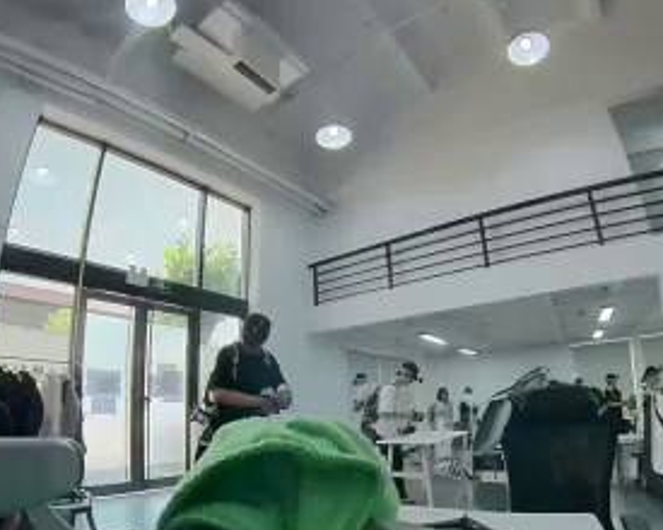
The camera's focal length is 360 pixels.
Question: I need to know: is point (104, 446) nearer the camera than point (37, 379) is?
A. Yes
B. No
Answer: B. No

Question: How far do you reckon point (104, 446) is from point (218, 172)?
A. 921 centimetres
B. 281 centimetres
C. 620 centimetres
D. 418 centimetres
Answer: D. 418 centimetres

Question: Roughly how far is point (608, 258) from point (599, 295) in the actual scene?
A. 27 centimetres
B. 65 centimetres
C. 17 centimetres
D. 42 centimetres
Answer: B. 65 centimetres

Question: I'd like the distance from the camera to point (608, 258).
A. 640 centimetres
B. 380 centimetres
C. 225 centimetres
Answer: B. 380 centimetres

